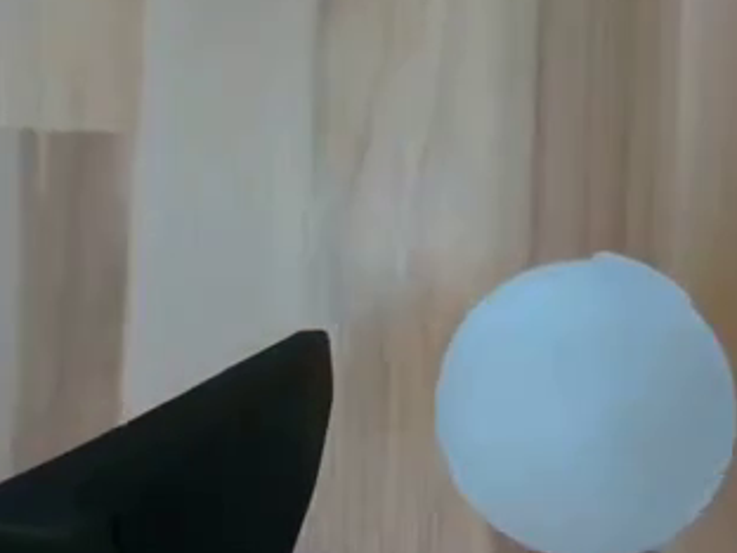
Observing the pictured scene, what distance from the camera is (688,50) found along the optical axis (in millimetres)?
169

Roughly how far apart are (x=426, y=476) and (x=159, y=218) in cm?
8.9

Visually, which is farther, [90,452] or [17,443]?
[17,443]

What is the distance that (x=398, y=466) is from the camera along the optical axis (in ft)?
0.610

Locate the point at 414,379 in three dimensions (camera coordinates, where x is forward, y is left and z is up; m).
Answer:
(0.185, -0.012, -0.024)

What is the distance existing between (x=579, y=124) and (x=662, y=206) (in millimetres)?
28

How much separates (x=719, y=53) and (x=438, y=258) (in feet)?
0.271

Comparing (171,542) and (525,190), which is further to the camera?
(525,190)

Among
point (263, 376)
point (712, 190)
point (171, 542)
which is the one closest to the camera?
point (171, 542)

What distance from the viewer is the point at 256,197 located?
19.0cm

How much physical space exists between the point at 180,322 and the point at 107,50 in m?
0.068

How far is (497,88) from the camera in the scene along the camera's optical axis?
179mm

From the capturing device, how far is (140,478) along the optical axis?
6.9cm

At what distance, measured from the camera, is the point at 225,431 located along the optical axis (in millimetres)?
80

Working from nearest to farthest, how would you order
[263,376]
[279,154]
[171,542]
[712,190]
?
[171,542]
[263,376]
[712,190]
[279,154]

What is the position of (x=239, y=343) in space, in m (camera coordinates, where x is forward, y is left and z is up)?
(0.194, 0.030, -0.016)

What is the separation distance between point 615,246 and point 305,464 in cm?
10.4

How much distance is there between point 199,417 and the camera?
0.267 feet

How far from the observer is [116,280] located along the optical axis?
19.8 cm

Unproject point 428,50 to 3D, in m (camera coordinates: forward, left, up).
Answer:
(0.180, -0.015, 0.054)

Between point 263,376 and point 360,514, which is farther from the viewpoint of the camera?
point 360,514

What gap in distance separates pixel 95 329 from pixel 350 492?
0.242 feet

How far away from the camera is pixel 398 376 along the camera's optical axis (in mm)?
185
